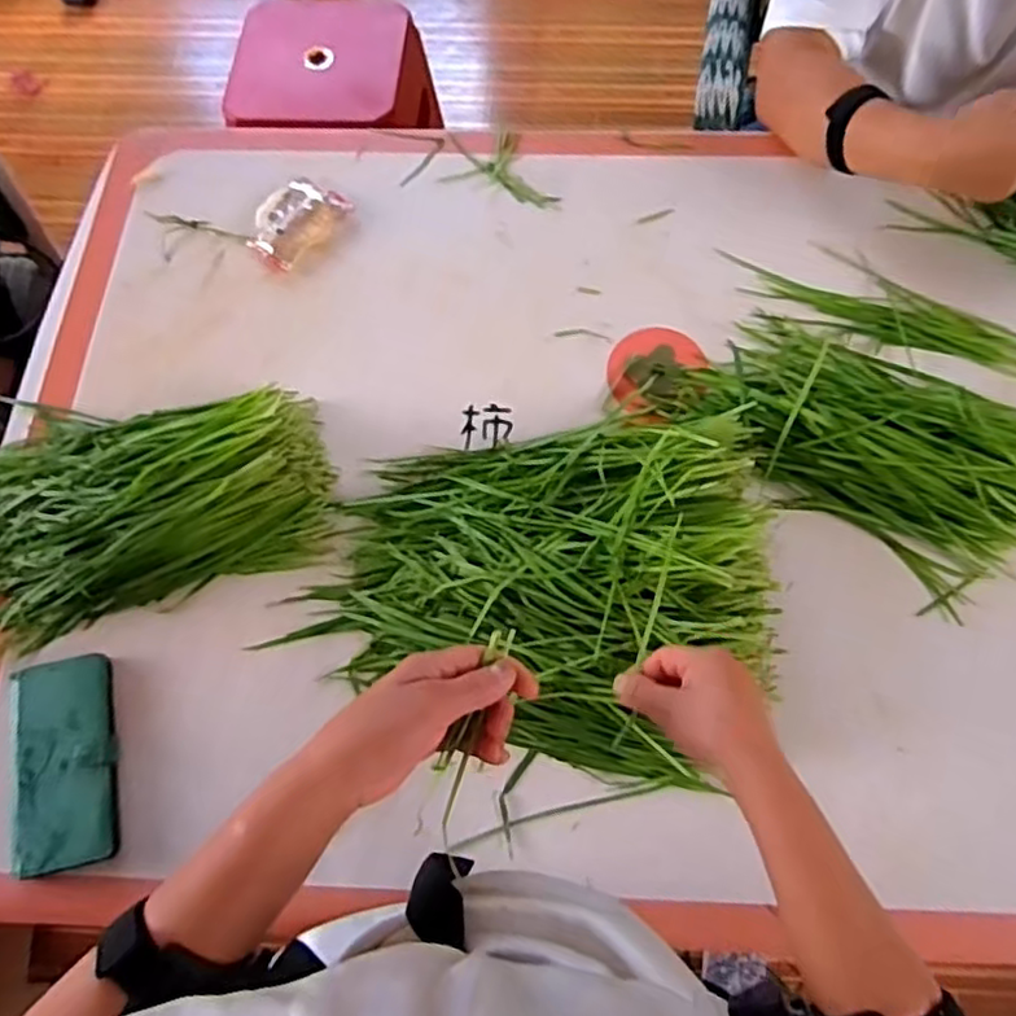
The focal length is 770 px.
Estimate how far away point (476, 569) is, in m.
0.583
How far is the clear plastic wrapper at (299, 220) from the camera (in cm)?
79.1
